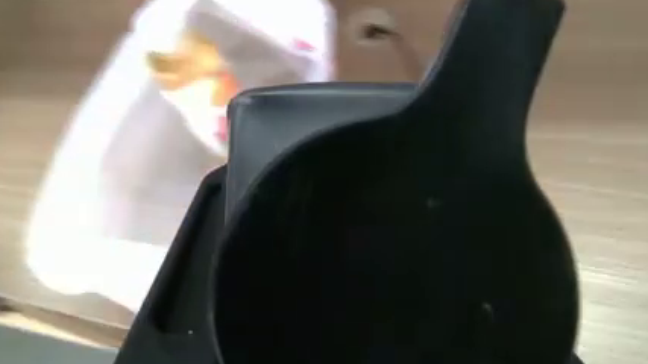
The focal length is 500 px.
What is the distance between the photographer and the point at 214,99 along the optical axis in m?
0.487

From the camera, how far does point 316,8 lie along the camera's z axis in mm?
517

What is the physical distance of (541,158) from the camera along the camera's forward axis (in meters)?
0.450

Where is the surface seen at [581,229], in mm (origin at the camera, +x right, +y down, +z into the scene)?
(204, 39, 413)

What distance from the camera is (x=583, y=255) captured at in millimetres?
403

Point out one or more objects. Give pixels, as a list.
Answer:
- shopping bag [114,194]

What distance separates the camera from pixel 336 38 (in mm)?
566

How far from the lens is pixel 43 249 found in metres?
0.407

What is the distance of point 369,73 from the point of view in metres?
0.536

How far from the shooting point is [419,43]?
0.535 metres
